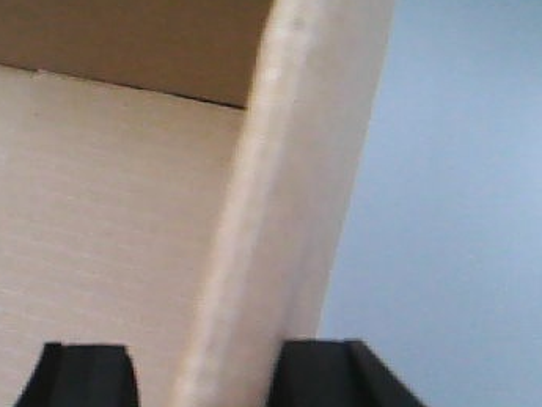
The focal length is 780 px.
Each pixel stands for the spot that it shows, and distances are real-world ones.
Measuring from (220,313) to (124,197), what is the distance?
0.796 feet

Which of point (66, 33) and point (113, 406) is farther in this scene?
point (66, 33)

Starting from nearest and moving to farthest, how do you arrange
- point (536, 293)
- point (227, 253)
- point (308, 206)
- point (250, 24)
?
point (227, 253)
point (308, 206)
point (250, 24)
point (536, 293)

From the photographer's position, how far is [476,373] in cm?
130.7

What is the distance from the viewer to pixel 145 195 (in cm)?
32.2

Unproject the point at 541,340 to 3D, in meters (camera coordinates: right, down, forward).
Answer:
(0.449, 0.229, 1.371)

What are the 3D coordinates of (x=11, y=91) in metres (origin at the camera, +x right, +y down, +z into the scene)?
(-0.117, -0.051, 0.342)

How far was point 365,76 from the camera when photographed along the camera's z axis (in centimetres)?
18.8

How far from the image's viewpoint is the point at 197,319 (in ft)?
0.292

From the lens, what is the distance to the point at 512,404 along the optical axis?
1.305 meters

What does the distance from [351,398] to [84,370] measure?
34mm

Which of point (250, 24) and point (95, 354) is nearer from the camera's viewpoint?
point (95, 354)

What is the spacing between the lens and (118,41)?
28.8 centimetres

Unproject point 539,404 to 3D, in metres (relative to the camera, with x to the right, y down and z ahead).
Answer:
(0.413, 0.311, 1.272)

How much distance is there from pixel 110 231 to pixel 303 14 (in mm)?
234

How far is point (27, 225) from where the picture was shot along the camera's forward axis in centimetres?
32.5

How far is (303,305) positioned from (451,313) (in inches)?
48.39

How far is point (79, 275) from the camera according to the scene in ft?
1.041

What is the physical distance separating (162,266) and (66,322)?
4.5 cm

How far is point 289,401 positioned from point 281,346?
0.012 meters

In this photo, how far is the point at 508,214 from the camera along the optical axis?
56.11 inches

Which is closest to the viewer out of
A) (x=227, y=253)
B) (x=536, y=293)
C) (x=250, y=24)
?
(x=227, y=253)

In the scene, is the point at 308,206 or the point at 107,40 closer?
the point at 308,206
